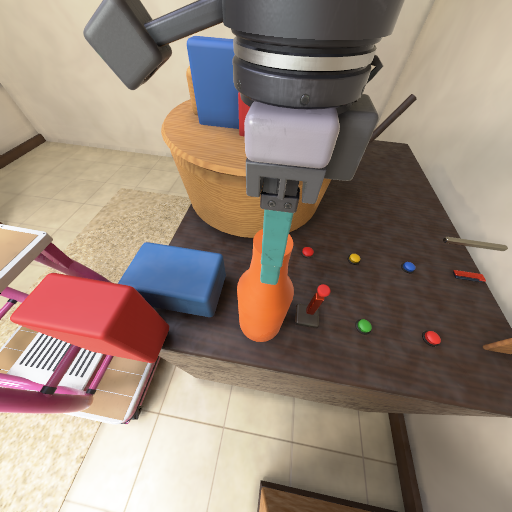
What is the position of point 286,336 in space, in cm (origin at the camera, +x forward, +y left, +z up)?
(52.4, -7.7, -20.4)

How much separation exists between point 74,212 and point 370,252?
251.1 centimetres

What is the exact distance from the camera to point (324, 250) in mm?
694

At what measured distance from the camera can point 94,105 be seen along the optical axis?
89.68 inches

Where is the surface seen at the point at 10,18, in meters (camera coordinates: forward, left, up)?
(1.812, 2.148, 2.078)

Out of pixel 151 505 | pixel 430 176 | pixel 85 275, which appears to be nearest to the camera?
pixel 85 275

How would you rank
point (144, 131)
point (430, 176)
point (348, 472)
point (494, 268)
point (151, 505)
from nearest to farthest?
point (494, 268) → point (151, 505) → point (348, 472) → point (430, 176) → point (144, 131)

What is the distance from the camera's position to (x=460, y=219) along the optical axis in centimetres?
93.3

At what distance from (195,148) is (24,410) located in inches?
30.72

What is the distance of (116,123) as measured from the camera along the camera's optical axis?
239.7cm

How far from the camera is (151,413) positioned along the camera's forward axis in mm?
1114

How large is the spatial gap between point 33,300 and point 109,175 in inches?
102.31

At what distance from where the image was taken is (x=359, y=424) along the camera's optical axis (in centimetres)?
112.1

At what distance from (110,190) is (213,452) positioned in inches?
95.72

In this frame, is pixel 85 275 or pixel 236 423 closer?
pixel 85 275

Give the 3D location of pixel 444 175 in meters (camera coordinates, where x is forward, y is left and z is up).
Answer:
(1.066, -0.970, 0.414)

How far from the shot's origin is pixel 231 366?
0.611 m

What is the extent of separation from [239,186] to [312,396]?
0.961m

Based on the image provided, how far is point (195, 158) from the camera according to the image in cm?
48.3

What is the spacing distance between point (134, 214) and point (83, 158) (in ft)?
4.432

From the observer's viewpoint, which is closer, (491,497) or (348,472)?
(491,497)

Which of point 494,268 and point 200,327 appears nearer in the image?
point 200,327

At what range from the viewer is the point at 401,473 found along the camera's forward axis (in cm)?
99.6
